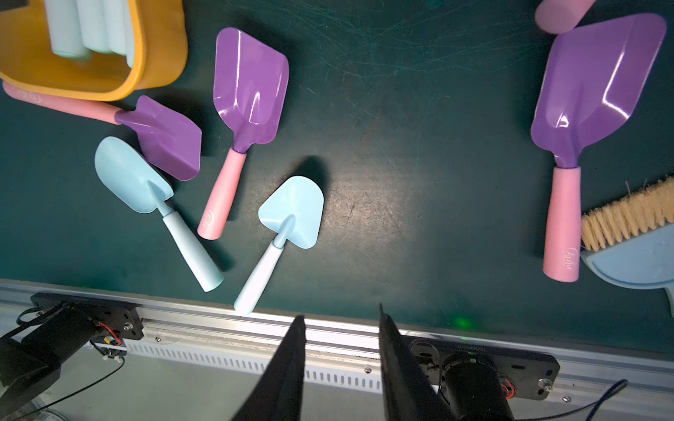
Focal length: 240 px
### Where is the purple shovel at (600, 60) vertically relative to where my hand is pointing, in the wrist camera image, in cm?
up by 9.5

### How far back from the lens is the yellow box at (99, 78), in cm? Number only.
21.3

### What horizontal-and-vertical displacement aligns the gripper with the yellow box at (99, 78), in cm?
left by 21.7 and up by 8.4

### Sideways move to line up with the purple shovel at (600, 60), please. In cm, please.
right by 19.7

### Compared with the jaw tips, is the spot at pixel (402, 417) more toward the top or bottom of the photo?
bottom

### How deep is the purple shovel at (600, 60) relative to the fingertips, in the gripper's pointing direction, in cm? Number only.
14.1

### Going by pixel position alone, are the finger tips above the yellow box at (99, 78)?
no

